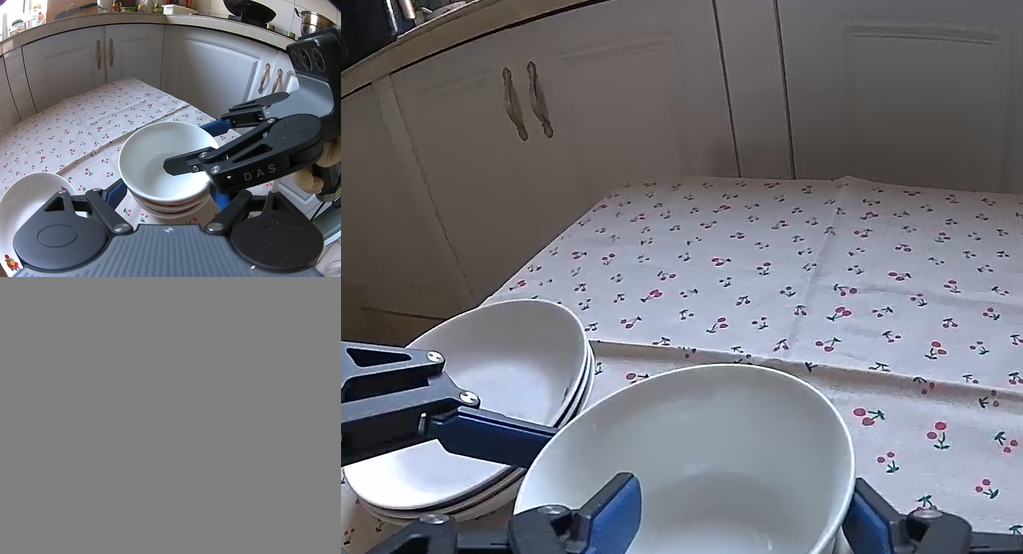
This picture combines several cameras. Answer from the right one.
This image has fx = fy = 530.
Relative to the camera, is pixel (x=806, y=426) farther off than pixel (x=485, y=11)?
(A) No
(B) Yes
A
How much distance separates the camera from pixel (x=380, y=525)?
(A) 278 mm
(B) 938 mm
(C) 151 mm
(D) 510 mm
A
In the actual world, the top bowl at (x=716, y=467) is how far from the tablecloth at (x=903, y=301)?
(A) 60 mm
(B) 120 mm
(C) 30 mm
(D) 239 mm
D
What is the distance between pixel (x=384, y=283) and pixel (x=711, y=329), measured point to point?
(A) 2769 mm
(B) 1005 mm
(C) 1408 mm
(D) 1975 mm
C
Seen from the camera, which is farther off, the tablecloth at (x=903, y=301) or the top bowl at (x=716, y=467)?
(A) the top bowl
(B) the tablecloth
B
